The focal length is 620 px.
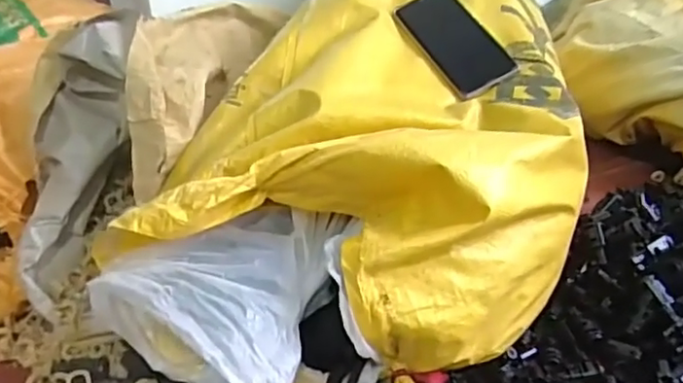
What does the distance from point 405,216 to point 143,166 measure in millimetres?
289

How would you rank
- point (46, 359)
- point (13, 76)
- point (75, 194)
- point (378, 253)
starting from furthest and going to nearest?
point (13, 76) > point (75, 194) > point (46, 359) > point (378, 253)

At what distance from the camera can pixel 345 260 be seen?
50.5 cm

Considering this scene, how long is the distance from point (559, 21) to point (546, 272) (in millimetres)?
823

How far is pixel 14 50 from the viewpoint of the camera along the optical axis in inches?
33.41

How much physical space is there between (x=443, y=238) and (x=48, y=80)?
20.25 inches

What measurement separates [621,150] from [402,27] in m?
0.521

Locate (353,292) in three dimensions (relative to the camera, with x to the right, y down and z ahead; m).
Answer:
(0.010, 0.081, 0.501)

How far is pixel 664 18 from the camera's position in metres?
1.023

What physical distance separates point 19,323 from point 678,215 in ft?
2.519

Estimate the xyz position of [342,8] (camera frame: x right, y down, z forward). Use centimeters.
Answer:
(0.2, -21.5, 73.1)

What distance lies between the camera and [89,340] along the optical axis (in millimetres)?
678

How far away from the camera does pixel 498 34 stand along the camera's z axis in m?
0.709

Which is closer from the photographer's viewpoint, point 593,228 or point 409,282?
point 409,282

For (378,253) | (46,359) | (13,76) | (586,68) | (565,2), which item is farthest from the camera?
(565,2)

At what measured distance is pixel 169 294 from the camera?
1.660 ft

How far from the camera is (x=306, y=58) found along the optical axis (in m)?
0.697

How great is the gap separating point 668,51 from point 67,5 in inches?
38.29

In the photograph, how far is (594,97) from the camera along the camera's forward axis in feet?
3.365

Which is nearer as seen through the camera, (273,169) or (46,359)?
(273,169)

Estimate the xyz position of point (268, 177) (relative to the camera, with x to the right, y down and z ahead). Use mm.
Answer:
(-63, -12, 542)

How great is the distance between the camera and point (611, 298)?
661mm

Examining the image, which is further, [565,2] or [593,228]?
[565,2]
